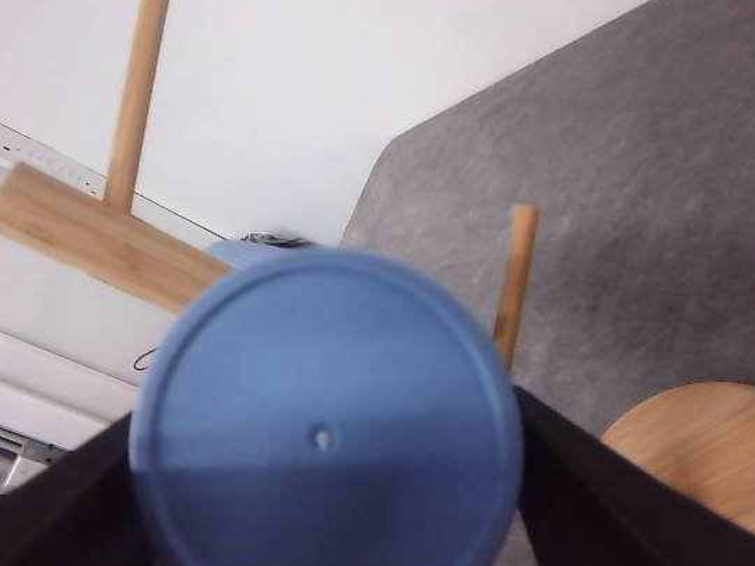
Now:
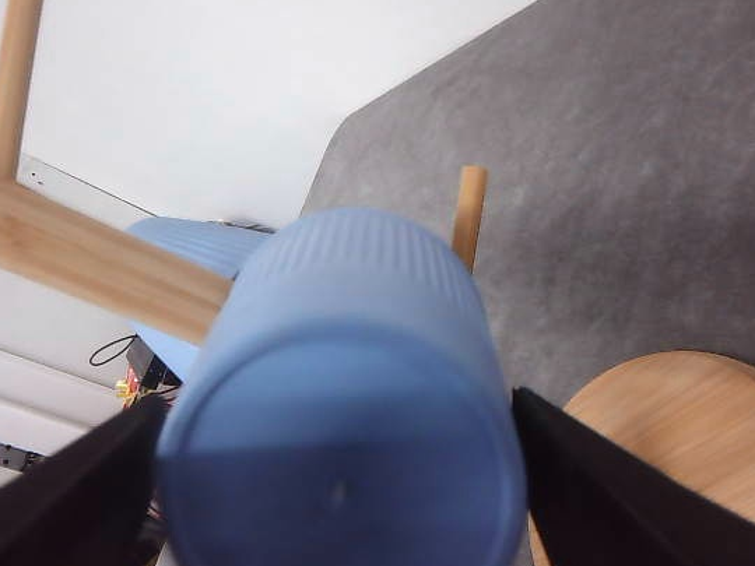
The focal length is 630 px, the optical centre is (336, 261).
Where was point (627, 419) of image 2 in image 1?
[667, 446]
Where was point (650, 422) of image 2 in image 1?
[690, 449]
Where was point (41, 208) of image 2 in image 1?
[152, 238]
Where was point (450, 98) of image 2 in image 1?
[497, 125]
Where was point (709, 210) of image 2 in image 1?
[752, 247]
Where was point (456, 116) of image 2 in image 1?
[503, 143]
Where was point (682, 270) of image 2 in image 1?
[725, 304]
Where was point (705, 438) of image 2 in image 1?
[742, 466]
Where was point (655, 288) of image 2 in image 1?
[697, 320]
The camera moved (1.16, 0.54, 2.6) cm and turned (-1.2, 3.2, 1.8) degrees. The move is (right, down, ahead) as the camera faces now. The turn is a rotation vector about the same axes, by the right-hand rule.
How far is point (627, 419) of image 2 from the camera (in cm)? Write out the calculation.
In image 1: (667, 446)
Lens distortion: small
With the camera's turn undone = (667, 446) rotated by (1.2, -3.2, -1.8) degrees = (627, 417)
Parallax in y = 417 - 419 = -2 px, too small to triangulate
Depth ≈ 31.5 cm
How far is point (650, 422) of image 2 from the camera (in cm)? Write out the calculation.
In image 1: (690, 449)
Lens distortion: small
With the camera's turn undone = (690, 449) rotated by (1.2, -3.2, -1.8) degrees = (648, 419)
Parallax in y = 419 - 422 = -3 px, too small to triangulate
Depth ≈ 30.3 cm
